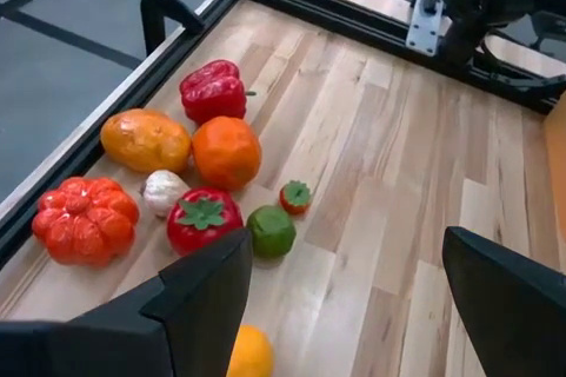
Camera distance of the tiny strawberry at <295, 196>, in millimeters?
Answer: 404 millimeters.
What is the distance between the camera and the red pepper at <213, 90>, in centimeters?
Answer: 42.2 centimeters.
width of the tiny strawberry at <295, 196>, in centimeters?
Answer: 3.4 centimeters.
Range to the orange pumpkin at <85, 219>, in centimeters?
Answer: 31.1 centimeters.
